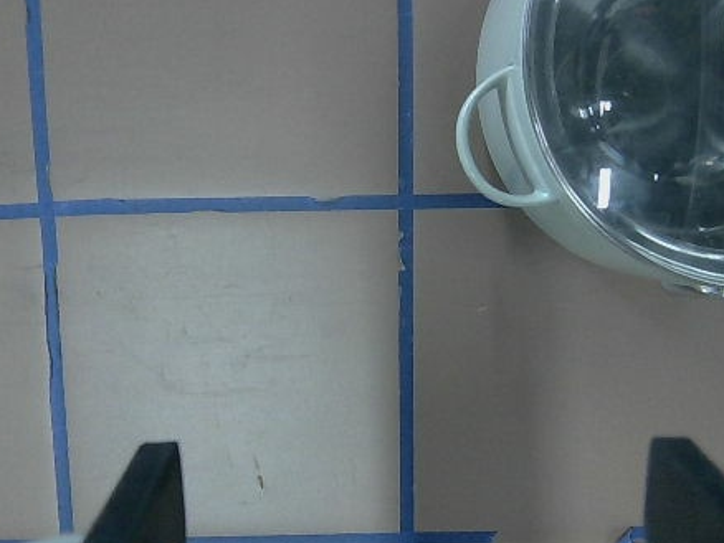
[request] Along the approach direction, how far must the gripper still advance to reach the pot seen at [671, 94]?
[reply] 33.0 centimeters.
[request] Sideways and up-down adjustment to point the claw at the pot?
[reply] 16.9 centimeters to the right, 8.0 centimeters up.
